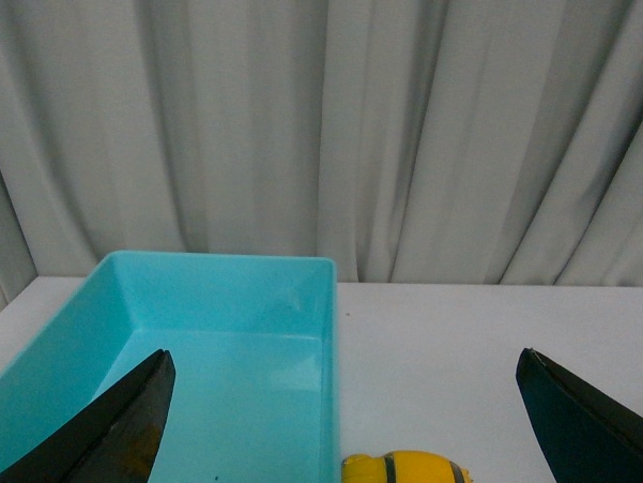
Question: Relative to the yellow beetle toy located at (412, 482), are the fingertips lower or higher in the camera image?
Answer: Higher.

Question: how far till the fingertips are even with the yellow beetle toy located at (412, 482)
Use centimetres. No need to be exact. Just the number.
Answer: 11

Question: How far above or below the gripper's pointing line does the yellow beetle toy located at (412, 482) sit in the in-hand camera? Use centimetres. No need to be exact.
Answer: 22 down

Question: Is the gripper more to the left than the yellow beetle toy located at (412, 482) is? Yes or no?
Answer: Yes.

